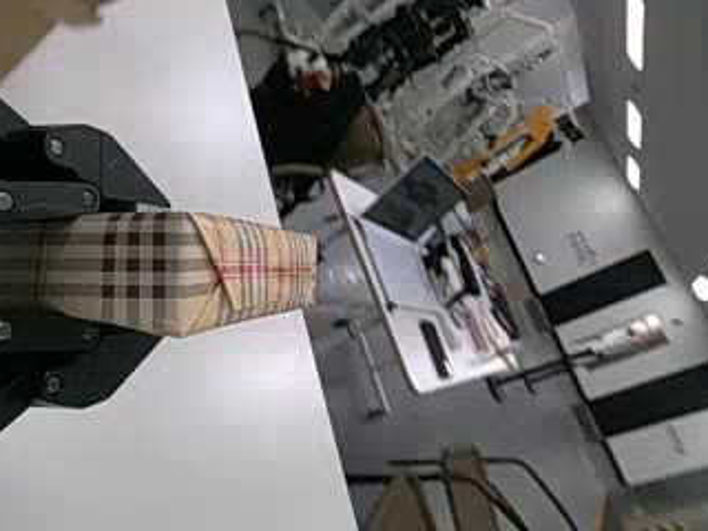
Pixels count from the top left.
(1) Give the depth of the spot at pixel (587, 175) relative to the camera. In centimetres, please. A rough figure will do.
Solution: 873
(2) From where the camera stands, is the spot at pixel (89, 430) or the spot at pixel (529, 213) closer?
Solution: spot at pixel (89, 430)
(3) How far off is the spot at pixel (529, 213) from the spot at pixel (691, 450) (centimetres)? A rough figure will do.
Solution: 484
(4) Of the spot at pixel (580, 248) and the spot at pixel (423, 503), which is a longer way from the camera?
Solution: spot at pixel (580, 248)
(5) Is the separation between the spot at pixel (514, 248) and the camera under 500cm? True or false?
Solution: false
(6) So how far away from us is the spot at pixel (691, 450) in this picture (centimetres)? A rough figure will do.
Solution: 782
